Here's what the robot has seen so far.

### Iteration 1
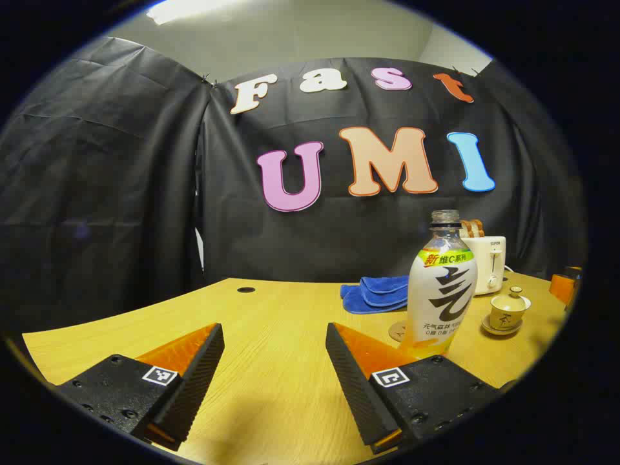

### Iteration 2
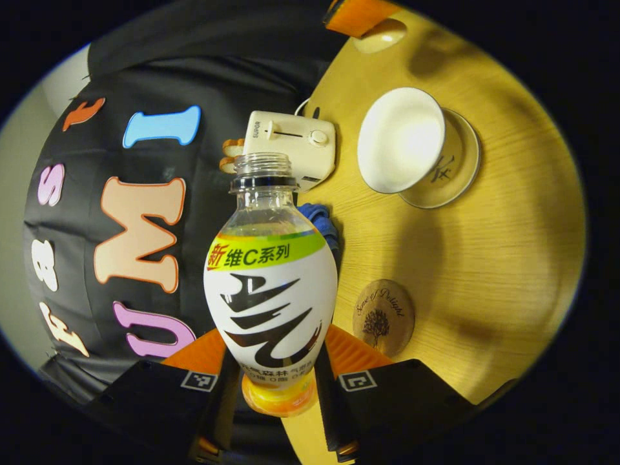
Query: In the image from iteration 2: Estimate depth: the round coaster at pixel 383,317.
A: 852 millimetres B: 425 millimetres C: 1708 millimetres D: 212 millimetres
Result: D
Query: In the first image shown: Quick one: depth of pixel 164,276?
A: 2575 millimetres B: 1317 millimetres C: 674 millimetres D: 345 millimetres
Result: C
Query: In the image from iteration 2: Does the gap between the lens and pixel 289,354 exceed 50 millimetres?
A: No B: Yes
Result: B
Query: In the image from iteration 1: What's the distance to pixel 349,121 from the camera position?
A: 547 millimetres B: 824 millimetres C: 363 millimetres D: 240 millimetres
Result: B
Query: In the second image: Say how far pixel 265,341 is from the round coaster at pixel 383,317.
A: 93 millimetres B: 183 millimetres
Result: B
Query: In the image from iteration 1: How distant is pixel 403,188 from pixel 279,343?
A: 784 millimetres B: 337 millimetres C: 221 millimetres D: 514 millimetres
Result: A
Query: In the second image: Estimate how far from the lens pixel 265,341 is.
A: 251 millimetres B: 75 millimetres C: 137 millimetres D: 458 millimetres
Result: B
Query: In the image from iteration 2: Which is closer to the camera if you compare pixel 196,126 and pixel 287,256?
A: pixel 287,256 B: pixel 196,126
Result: A
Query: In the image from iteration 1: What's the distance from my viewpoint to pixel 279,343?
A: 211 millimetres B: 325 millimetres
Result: B
